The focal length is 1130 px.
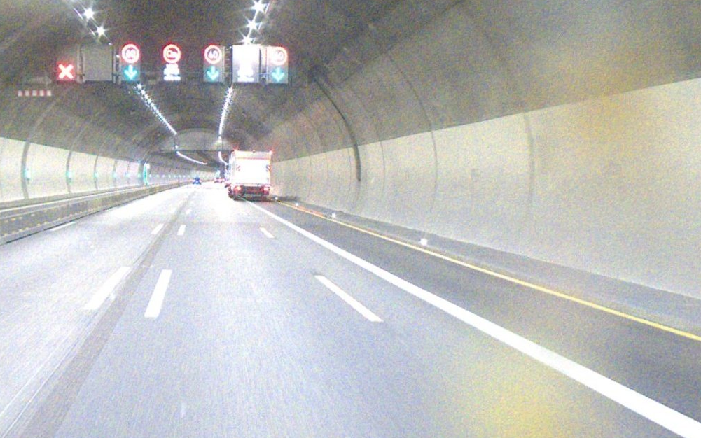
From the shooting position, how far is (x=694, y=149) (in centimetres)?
1723

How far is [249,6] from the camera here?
42.1 meters

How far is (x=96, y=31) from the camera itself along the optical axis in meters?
47.0

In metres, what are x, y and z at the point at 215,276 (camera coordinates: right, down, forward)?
(-2.14, 0.88, 17.88)

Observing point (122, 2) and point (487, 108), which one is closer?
point (487, 108)

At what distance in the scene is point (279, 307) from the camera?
548 inches

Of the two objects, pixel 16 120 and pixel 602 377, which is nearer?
pixel 602 377

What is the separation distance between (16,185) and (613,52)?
43.5 meters

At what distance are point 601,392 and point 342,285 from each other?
8869mm

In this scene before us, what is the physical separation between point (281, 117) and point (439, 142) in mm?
42954

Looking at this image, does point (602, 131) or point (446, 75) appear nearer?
point (602, 131)

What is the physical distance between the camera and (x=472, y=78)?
2816 cm

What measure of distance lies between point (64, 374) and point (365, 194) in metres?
41.0

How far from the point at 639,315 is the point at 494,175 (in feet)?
45.5

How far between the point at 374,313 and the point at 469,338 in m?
2.17

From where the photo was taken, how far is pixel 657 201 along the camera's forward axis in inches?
728

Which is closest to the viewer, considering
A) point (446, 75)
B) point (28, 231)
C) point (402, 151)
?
point (28, 231)

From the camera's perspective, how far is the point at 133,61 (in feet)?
151

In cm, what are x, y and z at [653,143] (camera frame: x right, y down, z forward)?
(483, -117, 1870)

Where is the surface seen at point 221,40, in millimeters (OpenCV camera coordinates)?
(-6265, -8284, 54541)

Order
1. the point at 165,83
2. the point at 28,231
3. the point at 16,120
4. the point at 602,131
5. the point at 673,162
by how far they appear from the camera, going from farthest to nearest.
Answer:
the point at 16,120, the point at 165,83, the point at 28,231, the point at 602,131, the point at 673,162

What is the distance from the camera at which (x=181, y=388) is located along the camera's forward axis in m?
8.32

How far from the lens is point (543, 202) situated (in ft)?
80.2
